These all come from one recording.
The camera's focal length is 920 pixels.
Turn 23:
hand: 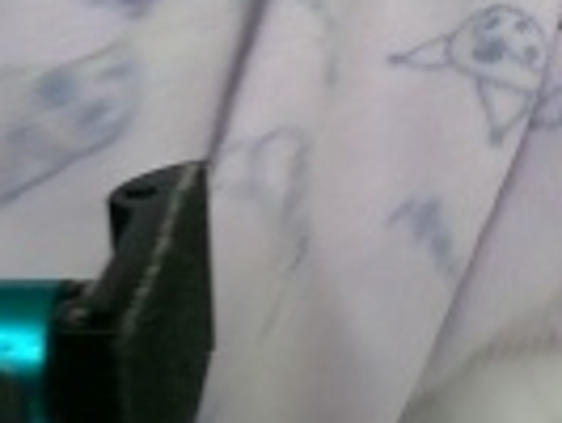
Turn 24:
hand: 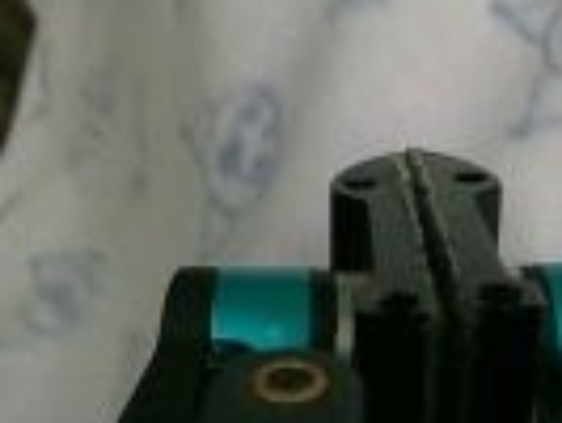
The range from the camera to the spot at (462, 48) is 133 mm.
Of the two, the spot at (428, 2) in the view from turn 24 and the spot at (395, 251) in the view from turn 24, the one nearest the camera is the spot at (395, 251) in the view from turn 24.
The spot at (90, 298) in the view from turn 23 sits 77 mm from the camera.
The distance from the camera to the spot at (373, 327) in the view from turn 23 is 155 mm.
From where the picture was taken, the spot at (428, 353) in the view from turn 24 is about 78 mm away.
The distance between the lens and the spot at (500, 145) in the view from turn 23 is 170 mm.
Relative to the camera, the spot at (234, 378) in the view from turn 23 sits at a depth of 149 mm.
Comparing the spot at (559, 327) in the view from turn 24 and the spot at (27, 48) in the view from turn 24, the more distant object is the spot at (27, 48) in the view from turn 24.
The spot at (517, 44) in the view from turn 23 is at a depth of 178 mm.
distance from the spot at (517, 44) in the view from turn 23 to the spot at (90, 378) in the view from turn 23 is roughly 130 mm
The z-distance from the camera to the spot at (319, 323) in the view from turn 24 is 84 mm.
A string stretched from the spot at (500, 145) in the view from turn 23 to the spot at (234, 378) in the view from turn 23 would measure 66 mm.
